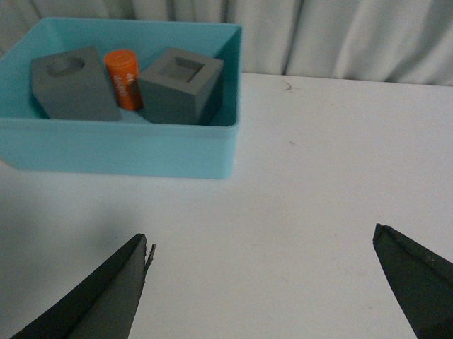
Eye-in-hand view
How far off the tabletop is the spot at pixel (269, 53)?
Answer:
3.9 centimetres.
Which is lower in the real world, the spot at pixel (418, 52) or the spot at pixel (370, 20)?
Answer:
The spot at pixel (418, 52).
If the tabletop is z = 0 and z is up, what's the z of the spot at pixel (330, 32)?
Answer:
8.8 centimetres.
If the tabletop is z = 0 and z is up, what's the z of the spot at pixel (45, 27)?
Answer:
8.8 centimetres.
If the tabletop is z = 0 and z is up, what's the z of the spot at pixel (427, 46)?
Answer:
7.0 centimetres.
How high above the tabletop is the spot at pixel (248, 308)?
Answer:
0.0 centimetres.
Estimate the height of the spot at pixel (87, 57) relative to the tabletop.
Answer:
8.4 centimetres.
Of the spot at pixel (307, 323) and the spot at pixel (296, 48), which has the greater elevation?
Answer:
The spot at pixel (296, 48).
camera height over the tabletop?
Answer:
30.6 centimetres.
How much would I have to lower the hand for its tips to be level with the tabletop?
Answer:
21.3 centimetres.
